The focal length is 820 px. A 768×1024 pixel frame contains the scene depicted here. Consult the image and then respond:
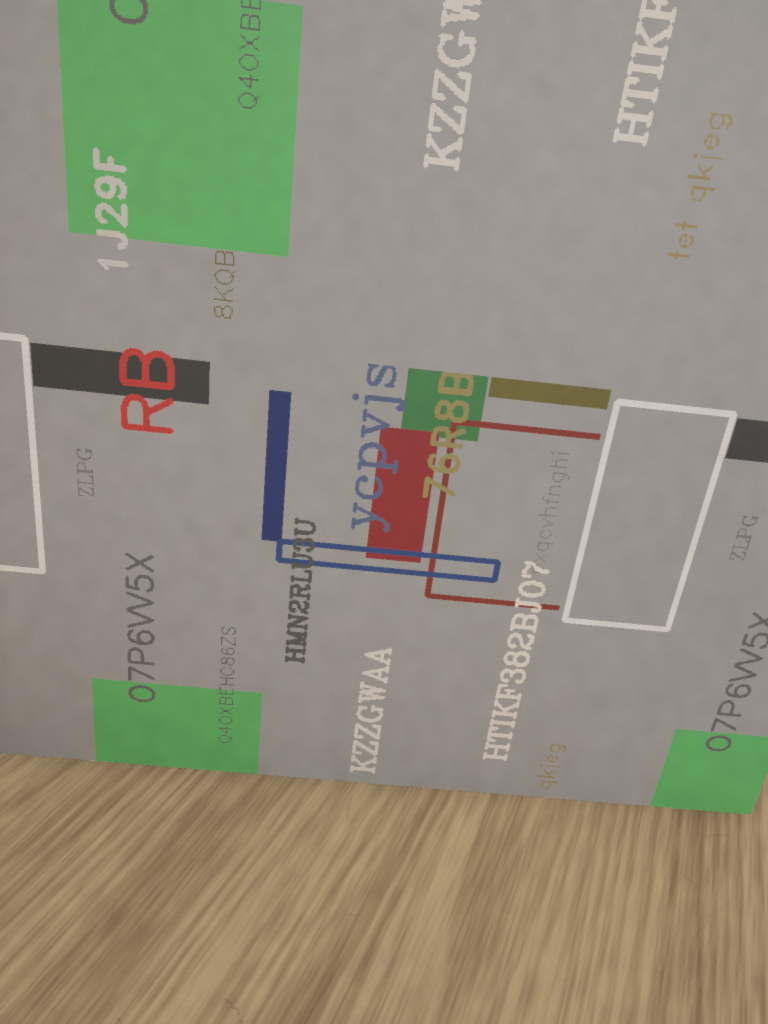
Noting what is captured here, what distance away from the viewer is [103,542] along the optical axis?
0.174m

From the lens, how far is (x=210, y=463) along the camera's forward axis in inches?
6.57

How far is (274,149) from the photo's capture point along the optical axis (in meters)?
0.142

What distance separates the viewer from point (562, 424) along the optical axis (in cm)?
16.3

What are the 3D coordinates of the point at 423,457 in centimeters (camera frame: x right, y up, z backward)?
(0.8, 1.1, -16.6)

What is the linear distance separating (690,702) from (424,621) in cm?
6.7

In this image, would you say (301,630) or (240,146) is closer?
(240,146)

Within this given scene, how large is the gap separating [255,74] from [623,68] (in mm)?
61

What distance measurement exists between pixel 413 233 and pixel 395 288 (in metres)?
0.010

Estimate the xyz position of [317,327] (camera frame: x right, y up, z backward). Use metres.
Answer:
(-0.013, 0.035, -0.155)

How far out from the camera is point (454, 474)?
0.168 meters

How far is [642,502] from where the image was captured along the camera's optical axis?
0.561 feet

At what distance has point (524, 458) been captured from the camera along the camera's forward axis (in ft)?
0.546

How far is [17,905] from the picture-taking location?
0.539ft

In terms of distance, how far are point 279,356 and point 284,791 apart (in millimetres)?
106

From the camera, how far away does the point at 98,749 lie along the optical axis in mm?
199

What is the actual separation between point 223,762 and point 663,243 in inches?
5.93

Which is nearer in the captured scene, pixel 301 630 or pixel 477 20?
pixel 477 20

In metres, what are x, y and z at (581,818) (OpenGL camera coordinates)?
(0.048, -0.075, -0.202)

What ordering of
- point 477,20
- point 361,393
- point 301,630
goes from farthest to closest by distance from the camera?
point 301,630 → point 361,393 → point 477,20

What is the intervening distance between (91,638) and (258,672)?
1.50 inches

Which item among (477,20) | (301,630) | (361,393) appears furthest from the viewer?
(301,630)
